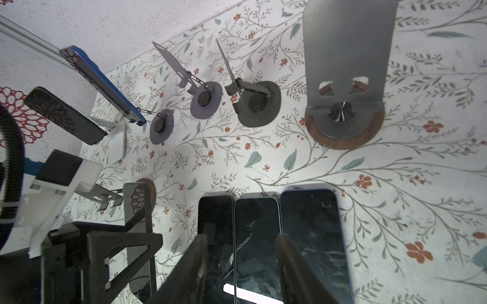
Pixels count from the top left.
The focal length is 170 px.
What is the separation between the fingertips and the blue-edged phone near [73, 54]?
35.0 cm

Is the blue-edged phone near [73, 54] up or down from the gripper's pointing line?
up

